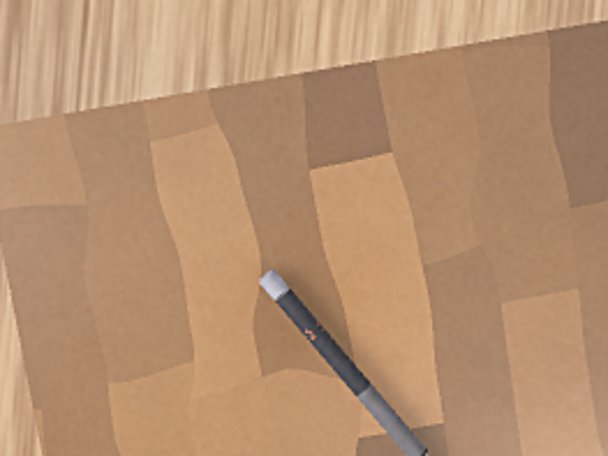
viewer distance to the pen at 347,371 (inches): 9.4
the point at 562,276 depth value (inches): 9.5
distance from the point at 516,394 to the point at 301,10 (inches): 6.6
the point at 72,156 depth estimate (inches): 9.9
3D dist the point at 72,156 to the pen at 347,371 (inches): 5.2
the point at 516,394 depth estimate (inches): 9.6
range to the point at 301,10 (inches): 9.7
